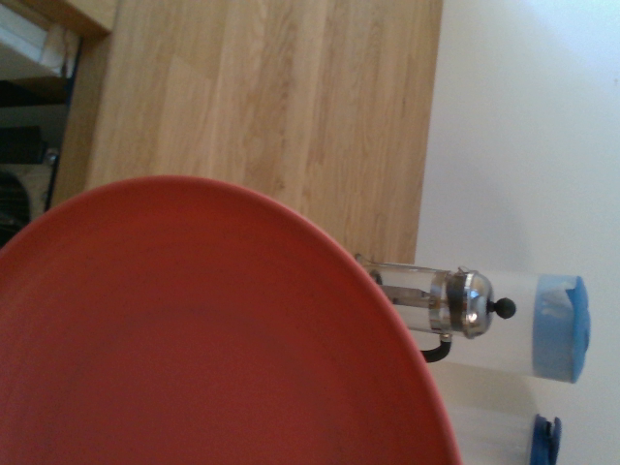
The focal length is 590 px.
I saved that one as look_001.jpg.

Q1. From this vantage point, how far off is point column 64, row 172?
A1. 35.0 cm

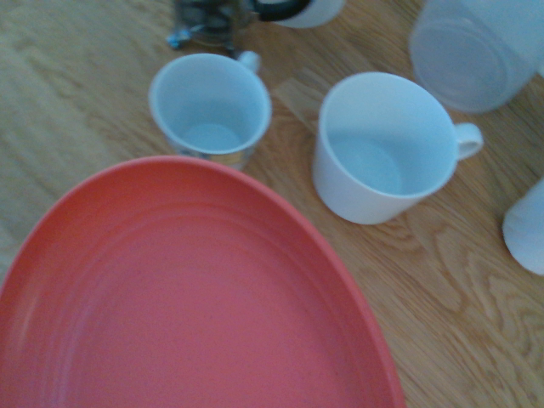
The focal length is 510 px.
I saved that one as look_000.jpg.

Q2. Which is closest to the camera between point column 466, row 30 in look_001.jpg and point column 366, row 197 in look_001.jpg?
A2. point column 366, row 197 in look_001.jpg

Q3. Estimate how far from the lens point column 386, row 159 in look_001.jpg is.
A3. 81.1 cm

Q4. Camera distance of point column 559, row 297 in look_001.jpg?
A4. 68.4 cm

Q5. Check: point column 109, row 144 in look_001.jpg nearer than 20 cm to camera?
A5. no

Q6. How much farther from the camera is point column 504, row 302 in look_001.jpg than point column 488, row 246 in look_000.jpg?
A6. 23.3 cm

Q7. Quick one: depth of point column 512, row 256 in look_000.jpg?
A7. 41.8 cm

